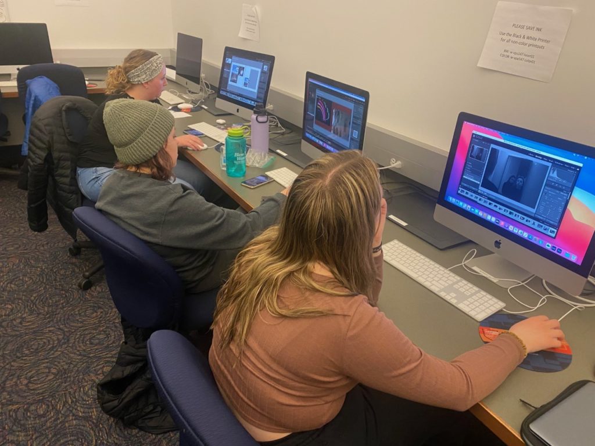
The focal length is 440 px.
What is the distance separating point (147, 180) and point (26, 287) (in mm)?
1396

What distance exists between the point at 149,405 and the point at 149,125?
3.28ft

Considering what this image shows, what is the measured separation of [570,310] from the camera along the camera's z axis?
1.18m

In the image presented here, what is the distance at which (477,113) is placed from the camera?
1.63 metres

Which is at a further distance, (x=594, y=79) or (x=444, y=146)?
(x=444, y=146)

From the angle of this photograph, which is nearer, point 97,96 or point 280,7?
point 280,7

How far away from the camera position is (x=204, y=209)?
53.3 inches

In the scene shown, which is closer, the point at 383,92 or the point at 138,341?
the point at 138,341

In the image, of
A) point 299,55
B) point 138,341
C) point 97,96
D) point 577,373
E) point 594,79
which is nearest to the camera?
point 577,373

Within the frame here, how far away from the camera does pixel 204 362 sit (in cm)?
97

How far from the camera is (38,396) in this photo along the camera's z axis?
1682mm

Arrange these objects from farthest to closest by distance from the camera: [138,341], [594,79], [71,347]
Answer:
[71,347] > [138,341] > [594,79]

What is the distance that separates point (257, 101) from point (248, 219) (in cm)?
121

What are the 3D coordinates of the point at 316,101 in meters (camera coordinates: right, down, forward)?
(0.08, -0.55, 1.95)

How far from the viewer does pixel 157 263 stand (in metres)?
1.27

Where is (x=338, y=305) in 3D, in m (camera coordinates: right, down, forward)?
(0.08, 0.16, 0.83)

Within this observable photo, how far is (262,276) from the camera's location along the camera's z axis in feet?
2.94

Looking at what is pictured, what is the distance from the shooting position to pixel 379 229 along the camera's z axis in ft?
3.32

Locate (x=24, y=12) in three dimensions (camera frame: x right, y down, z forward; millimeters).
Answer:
(-2151, -1661, 3434)

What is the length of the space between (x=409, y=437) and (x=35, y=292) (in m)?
1.99

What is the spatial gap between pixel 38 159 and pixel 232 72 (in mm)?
1193

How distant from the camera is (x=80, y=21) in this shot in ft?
12.0

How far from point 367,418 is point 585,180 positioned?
2.55 ft
